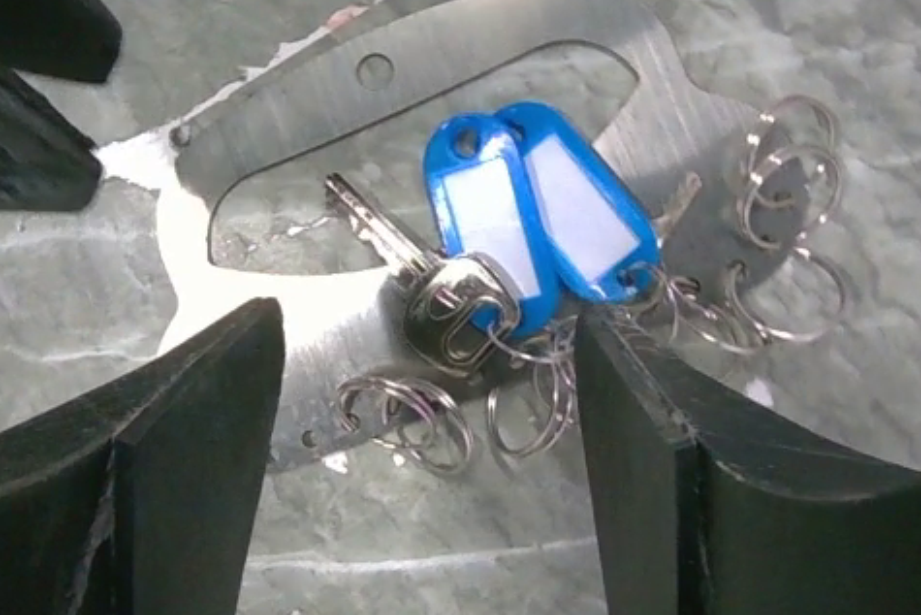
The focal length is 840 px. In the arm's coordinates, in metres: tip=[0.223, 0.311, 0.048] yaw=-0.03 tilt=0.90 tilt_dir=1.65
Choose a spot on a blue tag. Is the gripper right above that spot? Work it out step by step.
Blue tag: pixel (598, 227)
Spot straight below the gripper: (455, 305)
Error right in the image ≈ 0.031 m
Error up in the image ≈ 0.017 m
Image right, in the arm's axes = (cos(yaw), sin(yaw)) = (cos(-0.03), sin(-0.03)) = (1.000, -0.030)
Image up, in the arm's axes = (-sin(yaw), cos(yaw)) = (0.030, 1.000)
Move = error right * image right + error up * image up = 0.031 * (1.000, -0.030) + 0.017 * (0.030, 1.000) = (0.032, 0.016) m
Goal = tip + move = (0.223, 0.311) + (0.032, 0.016) = (0.255, 0.327) m
Distance to move = sqrt(0.032^2 + 0.016^2) = 0.036 m
Lined up (within 0.02 m)? 0.036 >= 0.02, so no
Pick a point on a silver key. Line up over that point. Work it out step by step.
Silver key: pixel (460, 288)
Spot straight below the gripper: (455, 305)
Error right in the image ≈ 0.001 m
Error up in the image ≈ 0.004 m
Image right, in the arm's axes = (cos(yaw), sin(yaw)) = (cos(-0.03), sin(-0.03)) = (1.000, -0.030)
Image up, in the arm's axes = (-sin(yaw), cos(yaw)) = (0.030, 1.000)
Move = error right * image right + error up * image up = 0.001 * (1.000, -0.030) + 0.004 * (0.030, 1.000) = (0.001, 0.004) m
Goal = tip + move = (0.223, 0.311) + (0.001, 0.004) = (0.224, 0.315) m
Distance to move = sqrt(0.001^2 + 0.004^2) = 0.004 m
Already lined up (within 0.02 m)? 0.004 < 0.02, so yes
